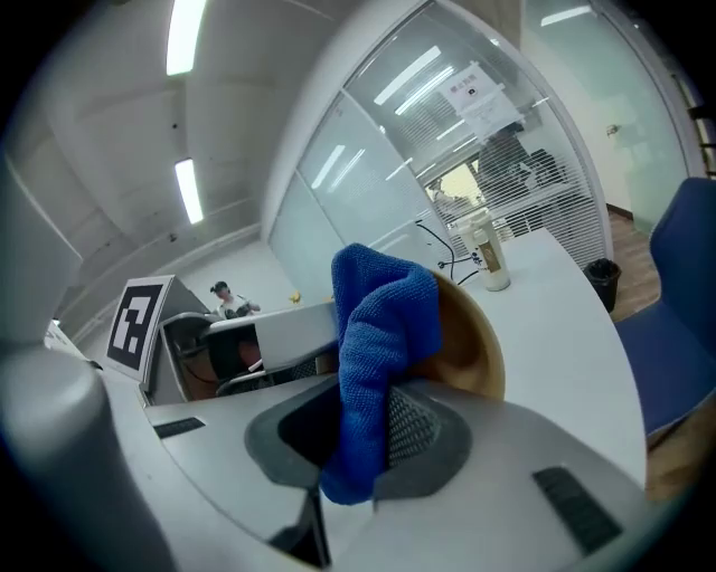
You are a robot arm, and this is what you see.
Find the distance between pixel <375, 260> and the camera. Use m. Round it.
0.1 m
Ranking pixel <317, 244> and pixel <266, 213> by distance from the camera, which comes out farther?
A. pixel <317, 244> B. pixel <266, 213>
B.
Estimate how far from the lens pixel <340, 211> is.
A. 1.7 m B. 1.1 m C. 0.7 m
A.
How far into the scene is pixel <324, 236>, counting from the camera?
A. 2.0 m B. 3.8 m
A.
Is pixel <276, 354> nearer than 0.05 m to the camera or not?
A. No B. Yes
A.
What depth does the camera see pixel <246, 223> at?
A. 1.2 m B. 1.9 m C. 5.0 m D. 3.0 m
D.
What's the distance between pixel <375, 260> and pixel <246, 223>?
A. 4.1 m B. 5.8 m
A.
